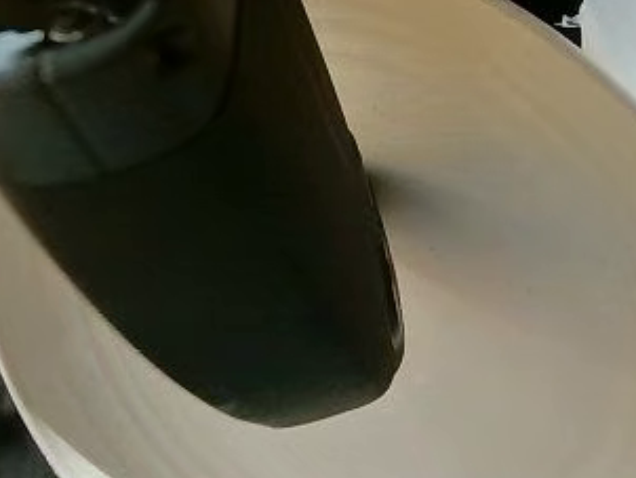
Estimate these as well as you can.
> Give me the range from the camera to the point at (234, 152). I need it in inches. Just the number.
2.3
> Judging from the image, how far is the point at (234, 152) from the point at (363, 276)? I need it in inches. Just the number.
1.1
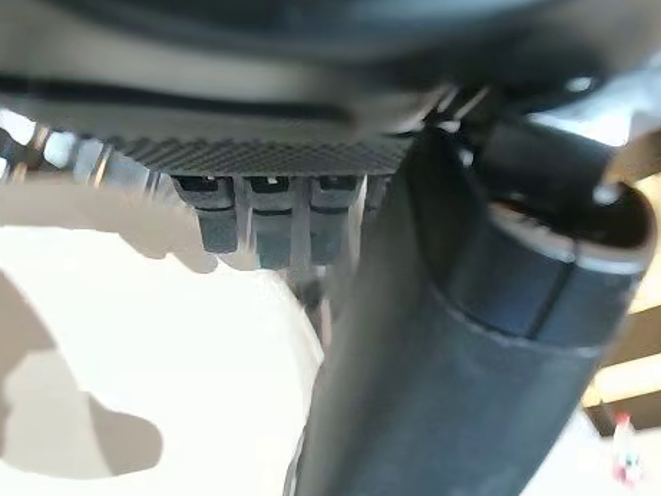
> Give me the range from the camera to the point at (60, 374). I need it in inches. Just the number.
7.7
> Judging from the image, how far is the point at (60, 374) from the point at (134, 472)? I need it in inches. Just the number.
2.2
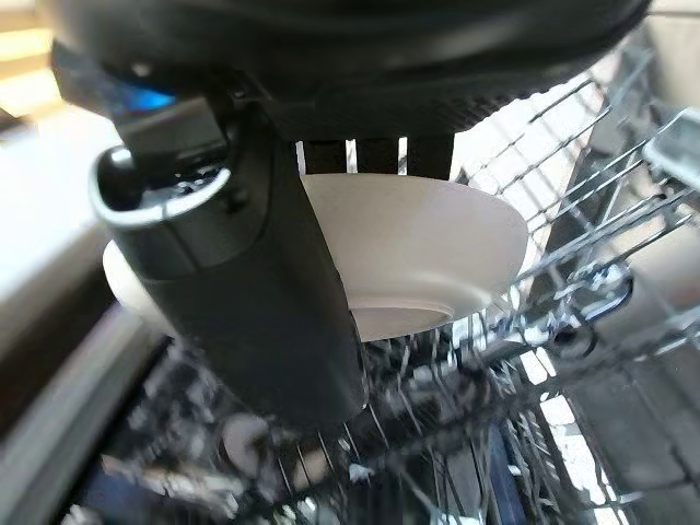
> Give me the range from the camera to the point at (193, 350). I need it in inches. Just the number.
2.7
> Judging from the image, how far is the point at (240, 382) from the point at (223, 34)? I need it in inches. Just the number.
2.6
